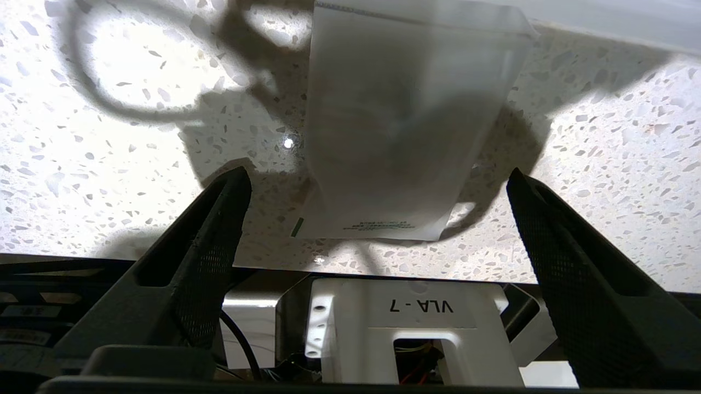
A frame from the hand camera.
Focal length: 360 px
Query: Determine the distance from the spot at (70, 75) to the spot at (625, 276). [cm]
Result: ~17.1 centimeters
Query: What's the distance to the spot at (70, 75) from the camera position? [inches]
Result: About 4.4 inches from the camera.
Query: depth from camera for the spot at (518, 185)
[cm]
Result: Estimated at 13.1 centimeters.
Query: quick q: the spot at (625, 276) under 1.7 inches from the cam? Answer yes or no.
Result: no
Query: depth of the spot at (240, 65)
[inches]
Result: Maybe 4.4 inches.
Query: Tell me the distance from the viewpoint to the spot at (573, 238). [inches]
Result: The spot at (573, 238) sits about 4.1 inches away.
